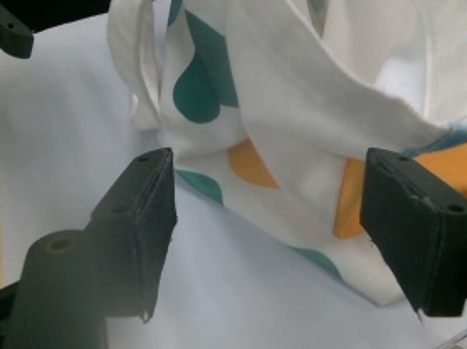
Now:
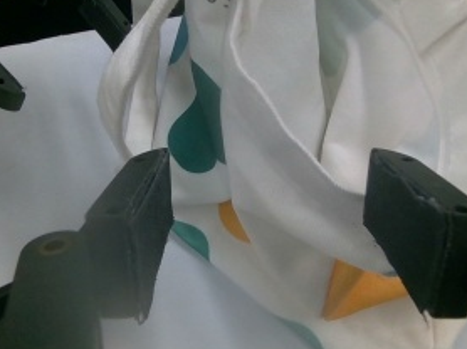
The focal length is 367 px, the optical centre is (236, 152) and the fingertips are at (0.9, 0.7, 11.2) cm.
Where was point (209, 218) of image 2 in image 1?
[219, 166]
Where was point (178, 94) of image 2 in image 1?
[179, 50]
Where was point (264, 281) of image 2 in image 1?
[277, 216]
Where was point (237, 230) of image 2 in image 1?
[250, 173]
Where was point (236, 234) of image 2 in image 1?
[247, 178]
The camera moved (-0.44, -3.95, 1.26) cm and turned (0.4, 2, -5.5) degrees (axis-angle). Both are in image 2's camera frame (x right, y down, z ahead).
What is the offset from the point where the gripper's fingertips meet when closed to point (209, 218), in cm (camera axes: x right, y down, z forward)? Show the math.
In image 1: (219, 166)
Lens distortion: small
Without the rotation = (219, 166) rotated by (-0.4, -2, 5.5) degrees = (205, 166)
Parallax in y = 166 - 218 = -52 px
Pixels from centre = 166 - 152 = 14 px
Depth = (focal length * move down - pixels from centre * move ahead) / parallax = (367 * (-3.95) - 14 * 1.26) / (-52) = (-1449.65 - 17.64) / (-52) = -1467.29 / (-52) = 28.2 cm
Right of the camera = (x - centre x) * depth / focal length = (209 - 236) * 28.2 / 367 = -2.1 cm
Down from the camera = (y - centre y) * depth / focal length = (218 - 152) * 28.2 / 367 = 5.1 cm
From the fingertips = (right, down, depth) - fingertips = (-2.1, 5.1, 28.2) - (0.9, 0.7, 11.2) = (-3.0, 4.4, 17.0) cm
Between the fingers? no
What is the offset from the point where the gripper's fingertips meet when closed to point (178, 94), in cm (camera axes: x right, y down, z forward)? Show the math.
In image 1: (179, 50)
Lens distortion: small
Without the rotation = (179, 50) rotated by (-0.4, -2, 5.5) degrees = (176, 47)
Parallax in y = 47 - 94 = -47 px
Pixels from centre = 47 - 152 = -105 px
Depth = (focal length * move down - pixels from centre * move ahead) / parallax = (367 * (-3.95) - (-105) * 1.26) / (-47) = (-1449.65 - (-132.3)) / (-47) = -1317.35 / (-47) = 28.0 cm
Right of the camera = (x - centre x) * depth / focal length = (178 - 236) * 28.0 / 367 = -4.4 cm
Down from the camera = (y - centre y) * depth / focal length = (94 - 152) * 28.0 / 367 = -4.4 cm
From the fingertips = (right, down, depth) - fingertips = (-4.4, -4.4, 28.0) - (0.9, 0.7, 11.2) = (-5.3, -5.1, 16.8) cm
Between the fingers? no
